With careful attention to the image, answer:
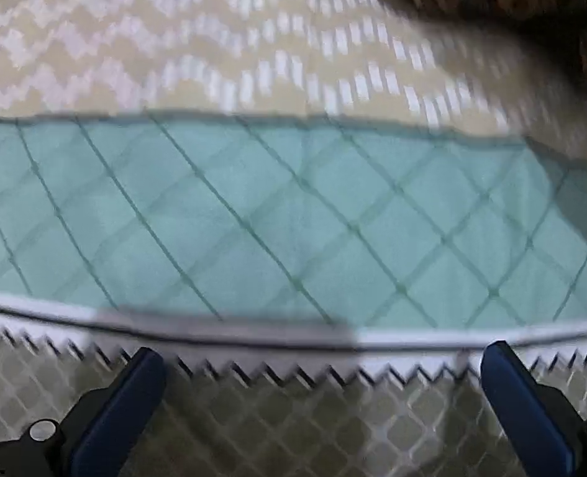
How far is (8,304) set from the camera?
119mm

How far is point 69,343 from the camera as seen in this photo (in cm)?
11.8

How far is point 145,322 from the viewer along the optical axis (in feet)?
0.406

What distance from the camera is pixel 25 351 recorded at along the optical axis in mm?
114

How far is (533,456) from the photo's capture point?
6.8 centimetres
